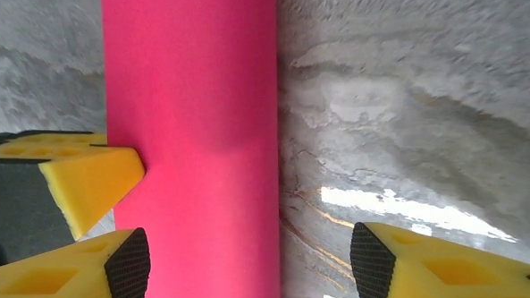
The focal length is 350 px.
Prompt: How far forward is the long pink strip at <189, 2>, measured from the fingertips along where the gripper points?
Response: Roughly 5 cm ahead of the tips.

Prompt: Estimate the left/right move needed to align the gripper with the long pink strip at <189, 2>.
Response: Close to 2 cm left.

